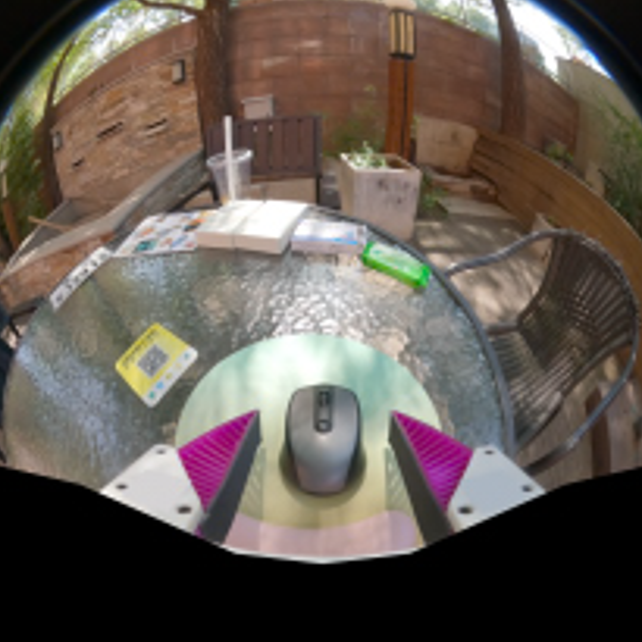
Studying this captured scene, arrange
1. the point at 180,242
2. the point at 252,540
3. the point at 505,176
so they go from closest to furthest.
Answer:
the point at 252,540, the point at 180,242, the point at 505,176

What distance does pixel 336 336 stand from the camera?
0.28 meters

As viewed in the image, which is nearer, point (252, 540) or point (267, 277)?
point (252, 540)

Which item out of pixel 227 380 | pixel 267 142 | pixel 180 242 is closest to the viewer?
pixel 227 380

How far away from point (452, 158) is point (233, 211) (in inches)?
133.98

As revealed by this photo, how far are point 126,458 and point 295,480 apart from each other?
0.17 m

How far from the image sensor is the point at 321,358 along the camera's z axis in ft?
0.85

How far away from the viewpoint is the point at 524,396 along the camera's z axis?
0.57 meters

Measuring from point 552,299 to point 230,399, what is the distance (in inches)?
33.80

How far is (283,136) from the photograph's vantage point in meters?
0.91

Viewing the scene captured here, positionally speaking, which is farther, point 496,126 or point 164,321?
point 496,126

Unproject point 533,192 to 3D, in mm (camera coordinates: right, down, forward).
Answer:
(2061, -1229, 1791)

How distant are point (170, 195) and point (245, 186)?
194.8 centimetres

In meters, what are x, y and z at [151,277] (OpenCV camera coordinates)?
(-0.258, -0.066, 0.357)

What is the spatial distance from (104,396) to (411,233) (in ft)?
6.63

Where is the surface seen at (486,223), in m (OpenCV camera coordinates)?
(1.537, -0.892, 2.081)

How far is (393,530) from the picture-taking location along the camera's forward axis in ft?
0.46

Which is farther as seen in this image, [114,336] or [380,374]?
[114,336]

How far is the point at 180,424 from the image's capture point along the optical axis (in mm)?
209

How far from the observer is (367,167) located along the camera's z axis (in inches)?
57.43

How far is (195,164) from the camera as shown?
227.8 cm

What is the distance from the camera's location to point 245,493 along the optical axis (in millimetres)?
172

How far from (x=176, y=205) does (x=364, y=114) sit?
9.120 feet
